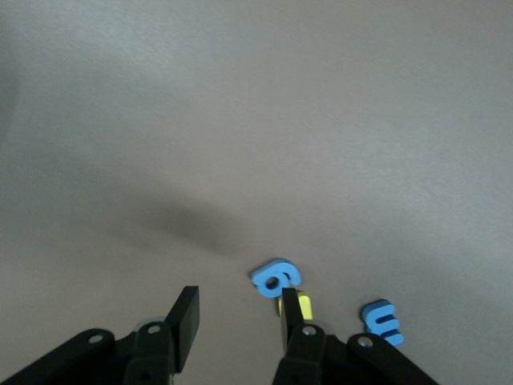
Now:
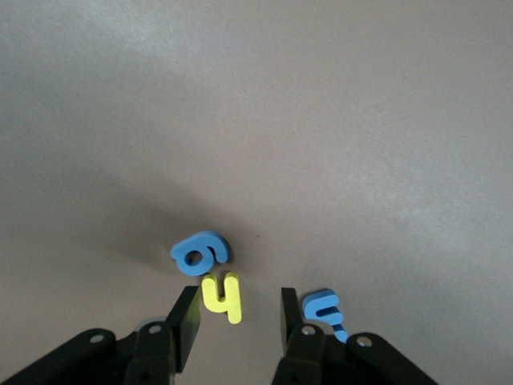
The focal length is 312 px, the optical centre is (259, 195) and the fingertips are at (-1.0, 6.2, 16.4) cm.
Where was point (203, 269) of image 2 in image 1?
[280, 291]
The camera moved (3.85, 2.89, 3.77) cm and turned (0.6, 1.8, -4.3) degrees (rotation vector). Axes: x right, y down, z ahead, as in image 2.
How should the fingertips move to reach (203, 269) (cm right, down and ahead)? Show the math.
In image 1: (280, 291)
Lens distortion: small
With the camera's turn undone = (280, 291) rotated by (-0.6, -1.8, 4.3) degrees = (263, 295)
Disparity in x = 263 - 203 = 60 px
Pixels from centre = 263 - 259 = 4 px
Depth = (focal length * move right - pixels from centre * move ahead) / disparity = (312 * 3.85 - 4 * 3.77) / 60 = (1201.2 - 15.08) / 60 = 1186.12 / 60 = 19.8 cm
Right of the camera = (x - centre x) * depth / focal length = (203 - 259) * 19.8 / 312 = -3.6 cm
Down from the camera = (y - centre y) * depth / focal length = (269 - 195) * 19.8 / 312 = 4.7 cm
Offset = (right, down, depth) - fingertips = (-3.6, 4.7, 19.8) - (-1.0, 6.2, 16.4) = (-2.6, -1.5, 3.4) cm
Between the fingers? no
